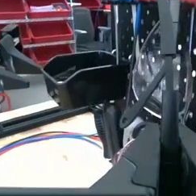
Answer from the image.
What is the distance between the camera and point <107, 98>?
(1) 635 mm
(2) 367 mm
2
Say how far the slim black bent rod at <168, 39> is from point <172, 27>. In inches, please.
0.2 in
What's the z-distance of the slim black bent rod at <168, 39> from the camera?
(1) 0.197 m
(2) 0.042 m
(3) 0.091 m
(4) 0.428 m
3
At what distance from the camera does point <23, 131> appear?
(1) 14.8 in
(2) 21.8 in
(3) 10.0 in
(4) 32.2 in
4
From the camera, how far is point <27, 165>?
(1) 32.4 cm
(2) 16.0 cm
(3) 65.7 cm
3
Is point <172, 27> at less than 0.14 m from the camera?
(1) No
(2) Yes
2
